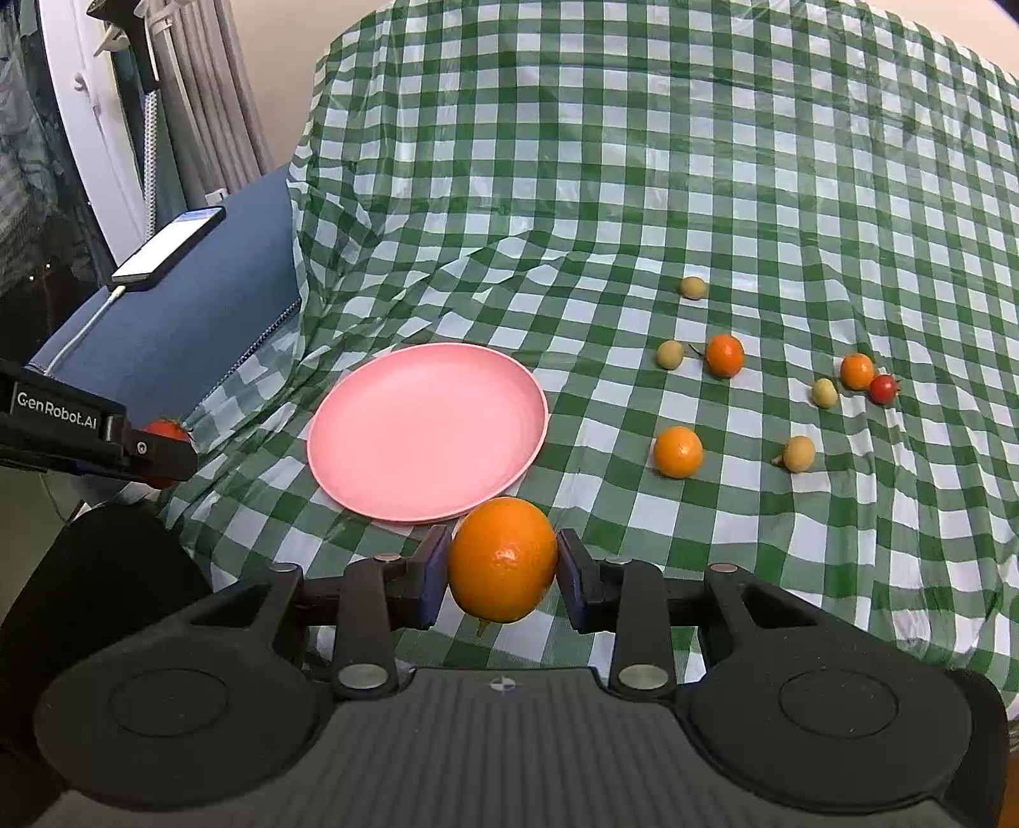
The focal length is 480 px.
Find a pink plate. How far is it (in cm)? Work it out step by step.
Pixel: (433, 429)
Endpoints: (310, 464), (545, 400)
Size in pixels = √((545 - 310)² + (464 - 400)²) = 244 px
Physical size ≈ 19.7 cm
Depth = focal length · physical size / size in pixels = 480 · 19.7 / 244 = 38.8 cm
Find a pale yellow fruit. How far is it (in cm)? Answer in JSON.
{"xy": [670, 351], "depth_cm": 42.6}
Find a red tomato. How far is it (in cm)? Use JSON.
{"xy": [883, 389], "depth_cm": 35.9}
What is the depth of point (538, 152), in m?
0.592
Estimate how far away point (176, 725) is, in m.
0.038
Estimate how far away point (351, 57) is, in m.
0.562
